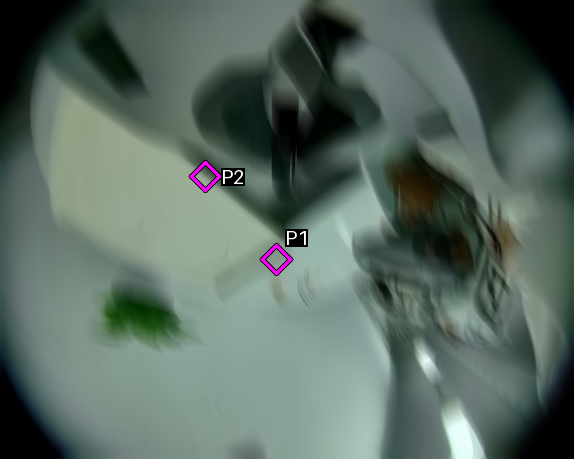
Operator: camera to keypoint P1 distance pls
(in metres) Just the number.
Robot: 0.318
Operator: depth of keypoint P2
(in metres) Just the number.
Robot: 0.088
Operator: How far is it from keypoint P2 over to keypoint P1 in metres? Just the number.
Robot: 0.256
